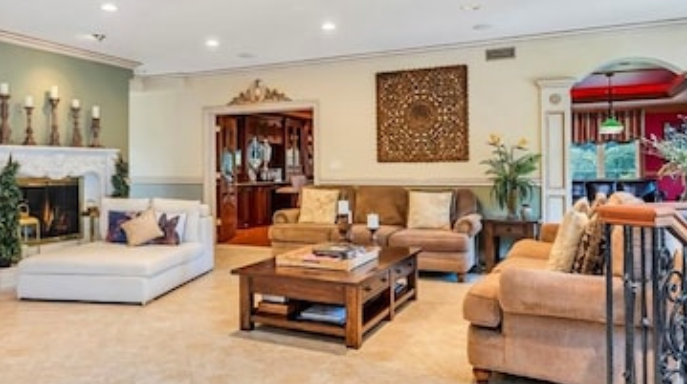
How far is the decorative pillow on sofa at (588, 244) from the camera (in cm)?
285.9
